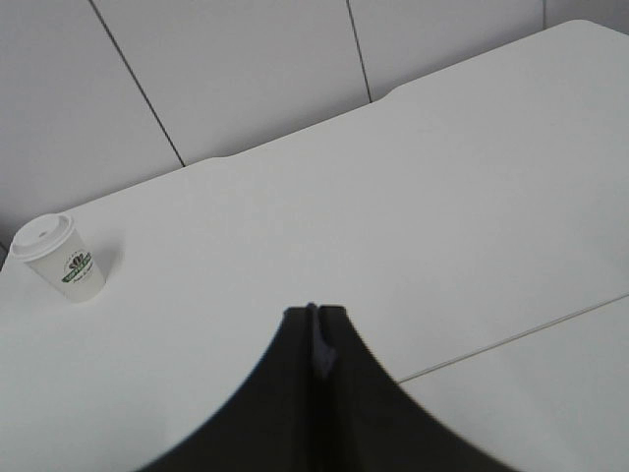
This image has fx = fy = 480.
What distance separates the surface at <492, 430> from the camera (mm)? 437mm
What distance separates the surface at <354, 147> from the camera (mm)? 856mm
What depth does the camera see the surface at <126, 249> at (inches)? 32.0in
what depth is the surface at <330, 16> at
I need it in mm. 891mm
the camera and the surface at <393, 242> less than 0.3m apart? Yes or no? No
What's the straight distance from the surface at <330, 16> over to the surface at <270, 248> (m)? 0.459m
